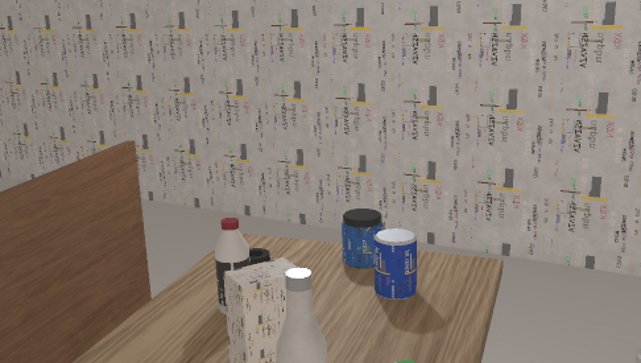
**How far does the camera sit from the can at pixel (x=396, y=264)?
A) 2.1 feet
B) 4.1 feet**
B) 4.1 feet

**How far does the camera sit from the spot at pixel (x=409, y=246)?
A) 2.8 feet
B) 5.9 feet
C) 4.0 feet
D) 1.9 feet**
C) 4.0 feet

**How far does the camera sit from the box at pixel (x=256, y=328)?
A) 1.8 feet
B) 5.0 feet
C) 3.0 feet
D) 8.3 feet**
C) 3.0 feet

